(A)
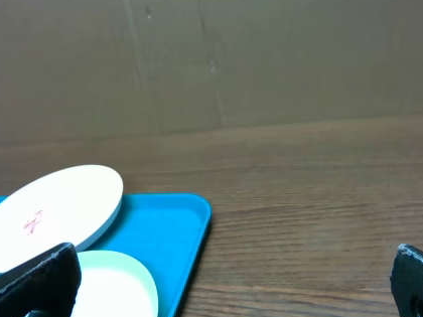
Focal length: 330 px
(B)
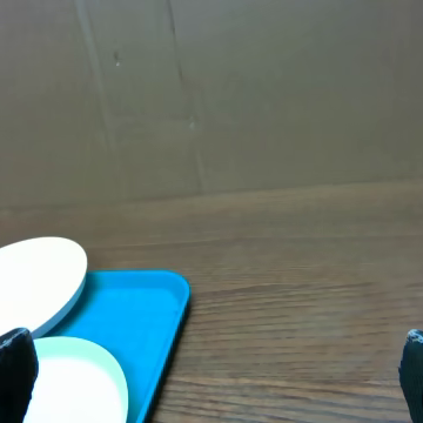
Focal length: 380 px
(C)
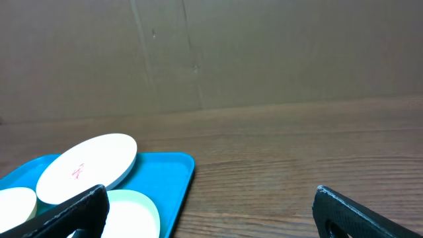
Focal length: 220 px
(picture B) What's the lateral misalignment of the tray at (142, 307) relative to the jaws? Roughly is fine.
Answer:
Left 8cm
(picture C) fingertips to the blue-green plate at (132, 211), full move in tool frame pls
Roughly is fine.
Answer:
Left 12cm, then down 19cm, then forward 16cm
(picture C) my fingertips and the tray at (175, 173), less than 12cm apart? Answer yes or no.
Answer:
No
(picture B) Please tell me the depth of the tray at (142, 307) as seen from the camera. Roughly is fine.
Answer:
40cm
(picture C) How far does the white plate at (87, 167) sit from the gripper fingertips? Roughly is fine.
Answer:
43cm
